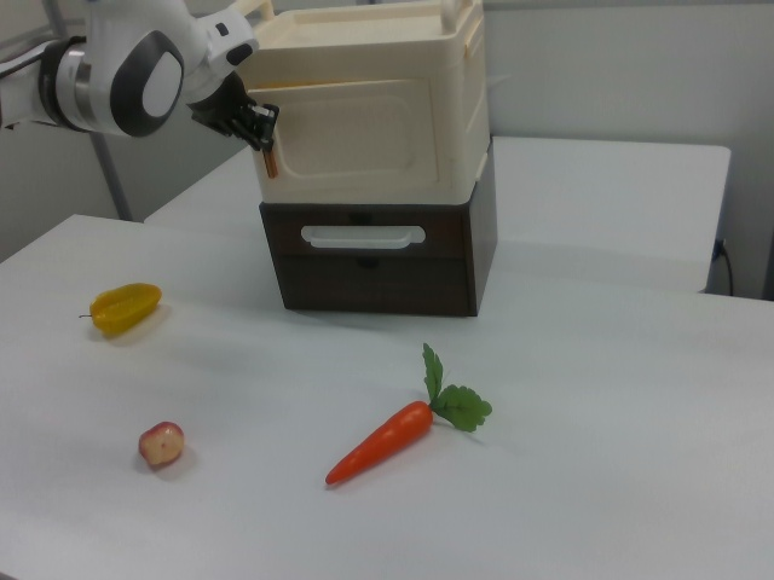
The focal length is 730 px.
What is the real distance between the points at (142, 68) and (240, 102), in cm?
19.5
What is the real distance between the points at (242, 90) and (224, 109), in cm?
3.8
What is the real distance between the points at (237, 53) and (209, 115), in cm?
9.5
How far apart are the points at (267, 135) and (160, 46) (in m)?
0.25
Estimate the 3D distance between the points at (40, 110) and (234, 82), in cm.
23.4
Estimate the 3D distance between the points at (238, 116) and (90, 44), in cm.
24.6
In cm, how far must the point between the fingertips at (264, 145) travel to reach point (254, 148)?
1.7
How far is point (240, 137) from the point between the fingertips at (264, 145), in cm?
4.8
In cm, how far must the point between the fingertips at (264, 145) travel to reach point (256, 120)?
6.7
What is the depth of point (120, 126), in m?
0.78
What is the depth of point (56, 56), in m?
0.79
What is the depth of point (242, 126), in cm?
99.3
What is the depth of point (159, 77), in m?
0.78
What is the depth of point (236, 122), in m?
0.98
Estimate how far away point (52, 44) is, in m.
0.80
